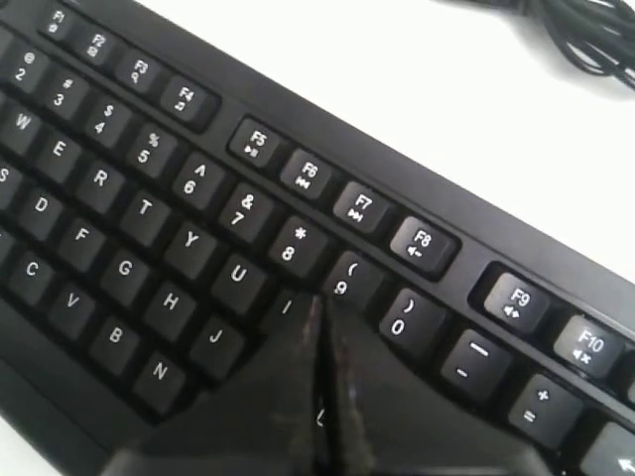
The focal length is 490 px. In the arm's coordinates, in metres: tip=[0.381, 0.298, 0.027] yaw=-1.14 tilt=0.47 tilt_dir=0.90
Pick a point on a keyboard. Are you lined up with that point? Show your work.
Keyboard: at (327, 148)
Spot straight below the gripper: (336, 340)
Gap right in the image ≈ -0.005 m
Gap up in the image ≈ 0.056 m
Image right, in the arm's axes = (cos(yaw), sin(yaw)) = (cos(-1.14), sin(-1.14)) = (0.418, -0.909)
Image up, in the arm's axes = (-sin(yaw), cos(yaw)) = (0.909, 0.418)
Move = gap right × image right + gap up × image up = -0.005 × (0.418, -0.909) + 0.056 × (0.909, 0.418) = (0.049, 0.028) m
Goal = tip + move = (0.381, 0.298) + (0.049, 0.028) = (0.430, 0.326) m
Distance to move = √(0.049² + 0.028²) = 0.056 m
Lined up (within 0.02 m)? 0.056 ≥ 0.02, so no
